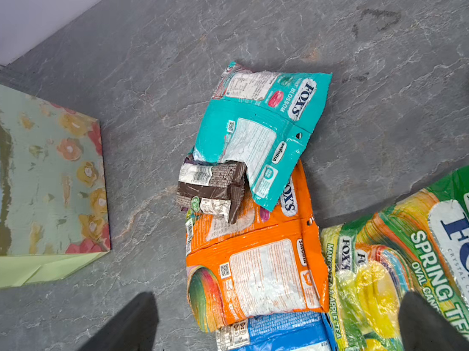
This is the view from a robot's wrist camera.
Query: Going from the top of the image toward the bottom, which do you get to later: the blue packet at (265, 108) or the green packet at (431, 246)?
Result: the green packet
Query: In which direction, rightward or leftward from the camera, would a sideways sweep of the green packet at (431, 246) bring it into contact with the orange packet at (257, 265)?
Result: leftward
Query: To approach the green packet at (431, 246) from its side facing away from the gripper, should you come in from the right or left, in the camera's view?
Result: right
Query: A caption banner slides in from one edge of the photo. From which edge, top or bottom, must it come to cover the blue packet at (265, 108) before the orange packet at (257, 265)?
Result: top
